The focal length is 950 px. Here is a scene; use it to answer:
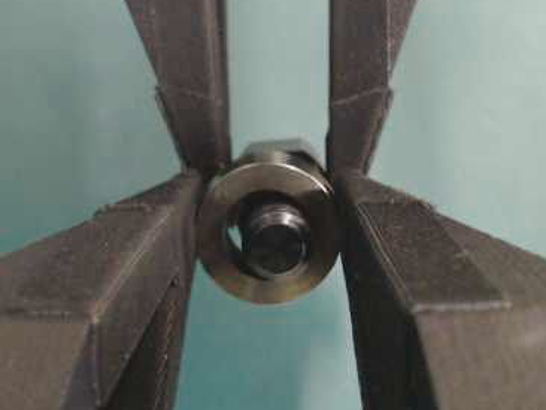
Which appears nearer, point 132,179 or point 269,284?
point 269,284

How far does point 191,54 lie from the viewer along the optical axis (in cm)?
13.9

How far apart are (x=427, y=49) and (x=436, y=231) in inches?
8.08

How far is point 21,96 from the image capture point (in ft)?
0.917

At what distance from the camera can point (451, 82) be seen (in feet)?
1.003

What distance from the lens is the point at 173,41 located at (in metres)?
0.139

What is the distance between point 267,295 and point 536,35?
0.193 m

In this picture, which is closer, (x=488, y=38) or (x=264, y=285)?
(x=264, y=285)

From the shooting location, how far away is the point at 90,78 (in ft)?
0.934

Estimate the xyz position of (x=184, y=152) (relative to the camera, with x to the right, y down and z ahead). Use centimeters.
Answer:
(-1.5, -0.9, 15.6)

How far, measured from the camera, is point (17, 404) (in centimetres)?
7.3

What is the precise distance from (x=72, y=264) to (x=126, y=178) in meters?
0.176

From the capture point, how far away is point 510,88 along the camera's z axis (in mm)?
308

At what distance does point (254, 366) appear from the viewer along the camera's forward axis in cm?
25.5

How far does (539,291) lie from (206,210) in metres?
0.080

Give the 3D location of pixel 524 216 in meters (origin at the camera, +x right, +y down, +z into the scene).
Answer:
(0.076, 0.004, 0.288)

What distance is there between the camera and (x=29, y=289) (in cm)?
9.2

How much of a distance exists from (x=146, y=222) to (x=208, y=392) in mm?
138

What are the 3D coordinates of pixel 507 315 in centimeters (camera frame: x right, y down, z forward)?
(2.0, 1.0, 8.2)

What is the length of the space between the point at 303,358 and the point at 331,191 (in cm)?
10.8

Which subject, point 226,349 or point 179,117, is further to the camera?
point 226,349
